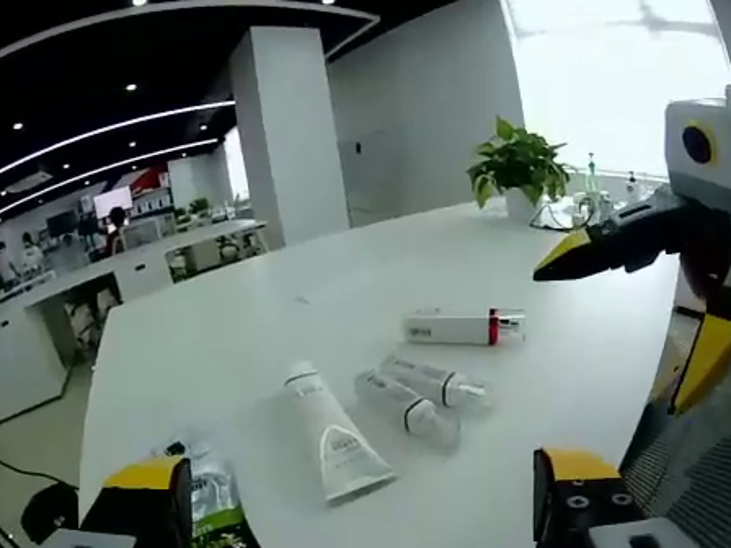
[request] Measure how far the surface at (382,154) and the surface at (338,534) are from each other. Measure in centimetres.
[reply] 363.9
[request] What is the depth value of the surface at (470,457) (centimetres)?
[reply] 24.6
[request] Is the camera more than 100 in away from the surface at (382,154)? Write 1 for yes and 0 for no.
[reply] 1
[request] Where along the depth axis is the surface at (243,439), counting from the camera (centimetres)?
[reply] 30.3
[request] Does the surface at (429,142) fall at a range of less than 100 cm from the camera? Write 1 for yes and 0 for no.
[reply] 0
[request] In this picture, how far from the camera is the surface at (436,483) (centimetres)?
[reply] 22.7
